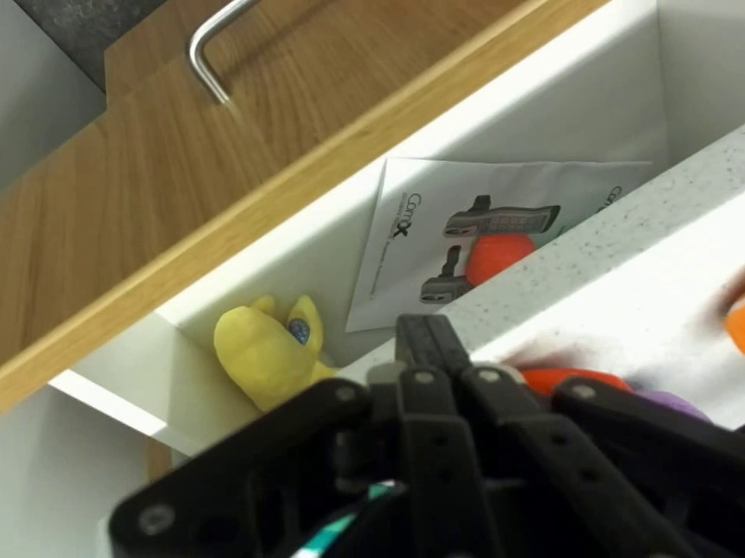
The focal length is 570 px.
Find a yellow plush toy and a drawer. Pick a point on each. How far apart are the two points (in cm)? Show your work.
Yellow plush toy: pixel (268, 351), depth ≈ 36.0 cm
Drawer: pixel (586, 98), depth ≈ 36.4 cm
Offset across the image ≈ 26.0 cm
Depth offset = 36.4 - 36.0 = 0.4 cm
Straight-line distance = √(offset across the image² + depth offset²) = √(26.0² + 0.4²) = 26.0 cm
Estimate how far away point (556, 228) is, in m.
0.417
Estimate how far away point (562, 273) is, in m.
0.230
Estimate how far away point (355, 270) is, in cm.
40.3
